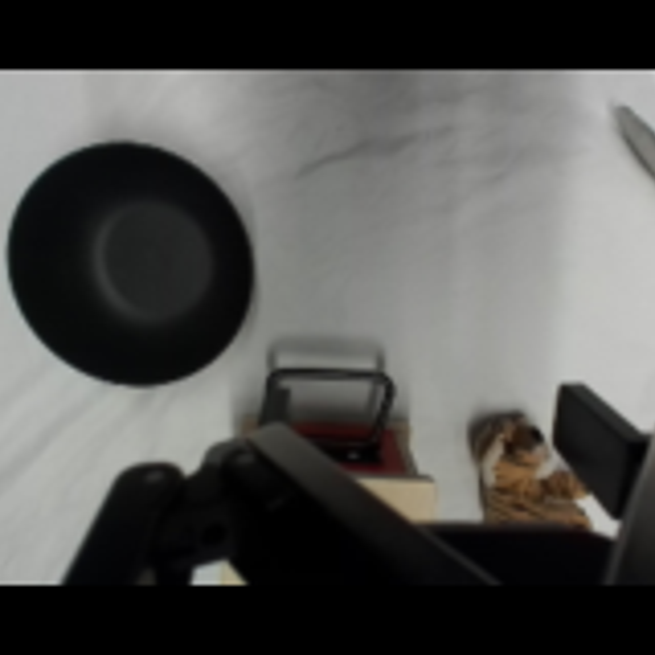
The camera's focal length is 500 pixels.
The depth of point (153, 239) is 41.8 cm.
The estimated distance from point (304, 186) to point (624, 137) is 26.5 cm.
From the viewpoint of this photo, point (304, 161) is 40.7 cm away.
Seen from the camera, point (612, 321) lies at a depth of 44.5 cm.
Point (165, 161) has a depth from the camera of 37.7 cm.
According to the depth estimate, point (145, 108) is 39.4 cm from the camera.
